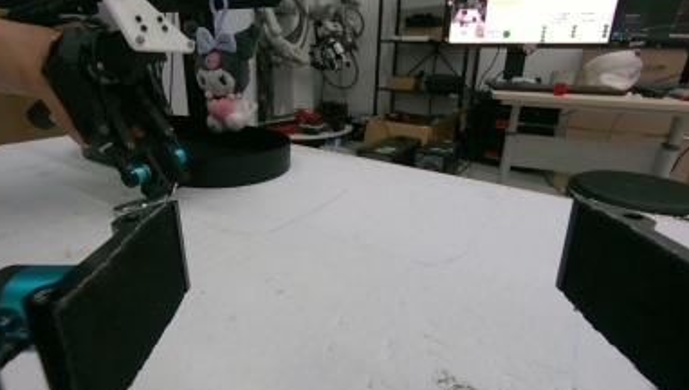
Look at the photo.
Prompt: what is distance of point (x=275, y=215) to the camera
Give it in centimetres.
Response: 32.6

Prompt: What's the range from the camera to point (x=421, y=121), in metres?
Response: 2.697

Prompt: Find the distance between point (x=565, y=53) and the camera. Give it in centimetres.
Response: 268.6

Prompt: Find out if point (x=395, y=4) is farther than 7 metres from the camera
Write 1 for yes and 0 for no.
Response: 0

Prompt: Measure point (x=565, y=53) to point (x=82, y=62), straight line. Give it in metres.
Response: 3.055

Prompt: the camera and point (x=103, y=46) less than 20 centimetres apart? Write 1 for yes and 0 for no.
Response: 0

